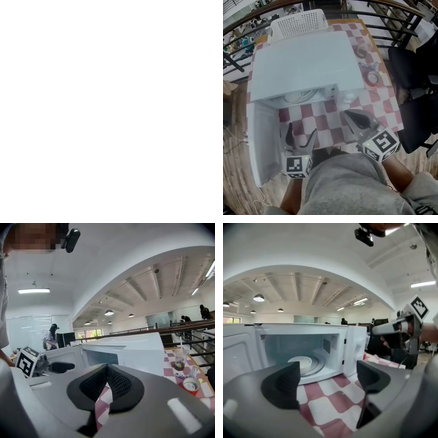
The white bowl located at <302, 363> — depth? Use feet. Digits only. 0.7
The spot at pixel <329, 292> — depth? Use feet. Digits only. 13.1
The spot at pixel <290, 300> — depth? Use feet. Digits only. 15.1
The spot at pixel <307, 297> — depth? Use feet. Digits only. 15.6
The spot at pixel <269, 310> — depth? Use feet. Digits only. 12.7
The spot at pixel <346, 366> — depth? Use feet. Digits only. 0.9
